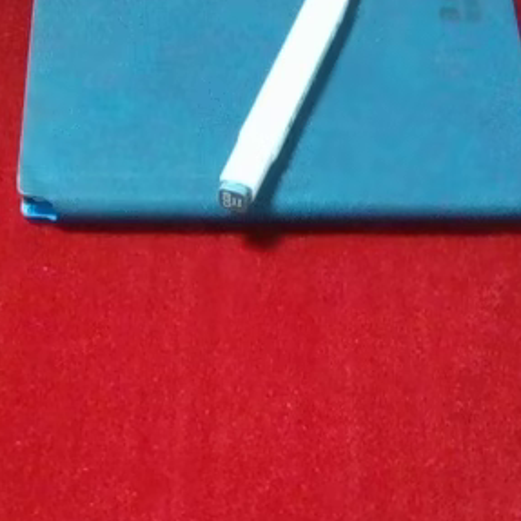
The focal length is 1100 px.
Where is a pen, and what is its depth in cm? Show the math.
Position in the image: (291, 77)
Edge pixels: (268, 72), (307, 92)
Size in pixels = sqrt((307 - 268)**2 + (92 - 72)**2) = 44 px
Real size ~ 1.8 cm
Depth = focal length * real size / size in pixels = 1100 * 1.8 / 44 = 45.0 cm
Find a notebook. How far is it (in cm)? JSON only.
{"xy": [144, 89], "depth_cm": 46.2}
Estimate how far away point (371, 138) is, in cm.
45.1
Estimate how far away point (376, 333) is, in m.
0.42
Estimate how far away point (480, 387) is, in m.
0.41
